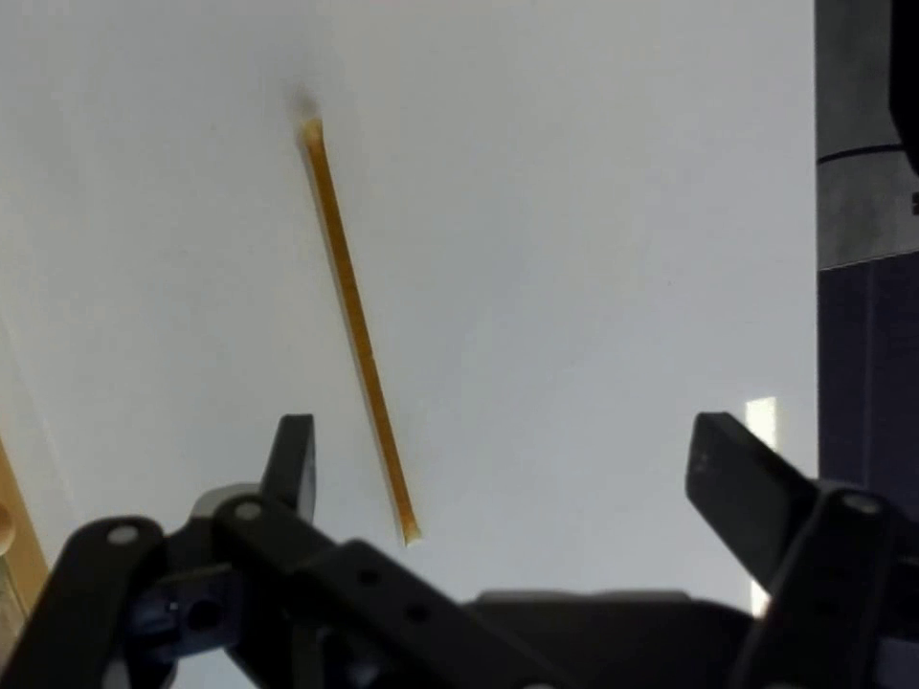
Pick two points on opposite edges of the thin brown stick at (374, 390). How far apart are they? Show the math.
Real span ≈ 16.5 cm
Opposite edges: (309, 121), (411, 543)
Span in the image = √((411 - 309)² + (543 - 121)²) = 434 px
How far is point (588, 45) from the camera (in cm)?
23.1
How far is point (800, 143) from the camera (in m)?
0.242
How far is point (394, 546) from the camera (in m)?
0.284
